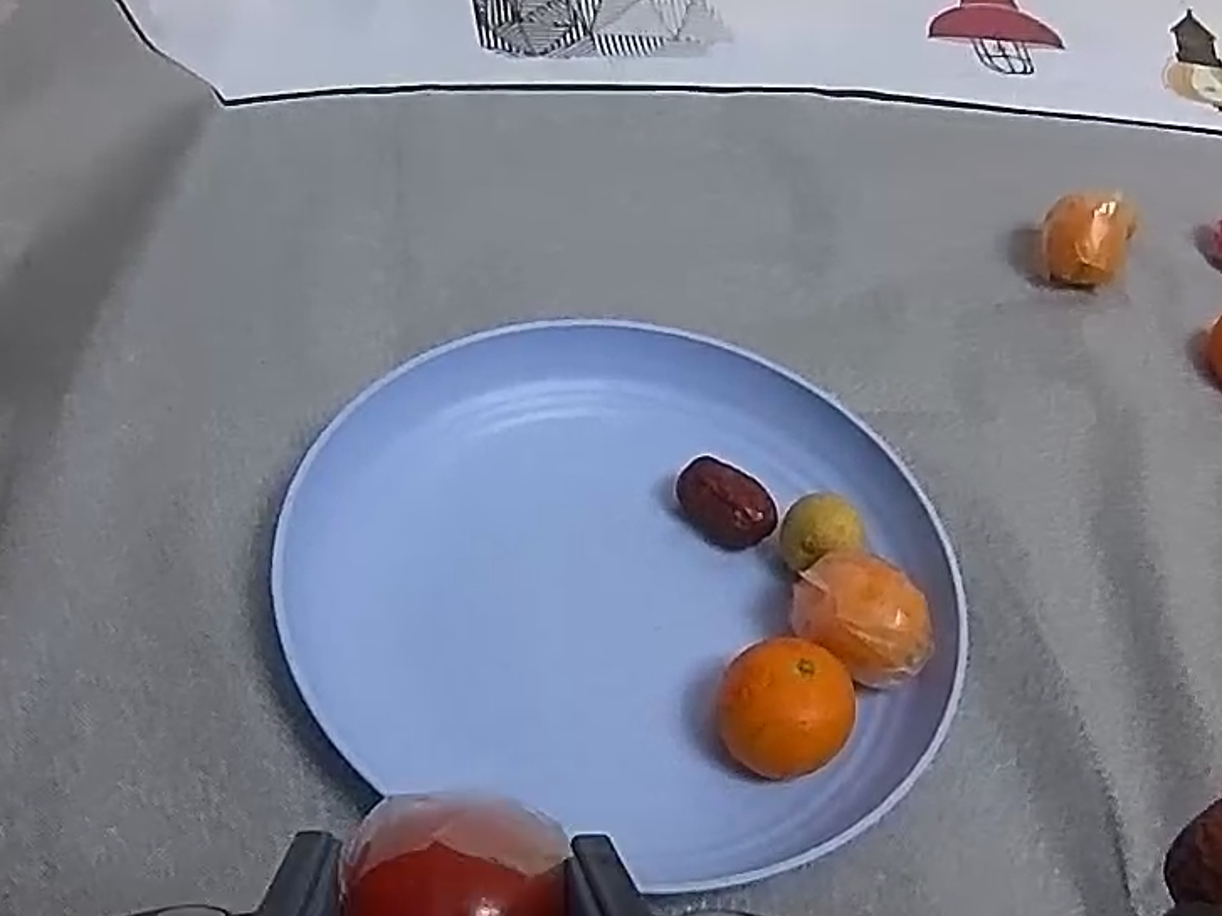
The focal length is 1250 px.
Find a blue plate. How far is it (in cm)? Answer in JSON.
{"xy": [496, 584], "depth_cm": 36.6}
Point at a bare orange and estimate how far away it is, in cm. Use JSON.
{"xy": [785, 705], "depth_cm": 31.8}
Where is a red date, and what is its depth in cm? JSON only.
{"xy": [726, 503], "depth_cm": 37.2}
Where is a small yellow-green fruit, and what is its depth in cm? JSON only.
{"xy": [819, 528], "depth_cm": 36.0}
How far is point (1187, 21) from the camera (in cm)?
57.7
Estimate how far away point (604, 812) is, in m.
0.324
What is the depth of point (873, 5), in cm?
57.7
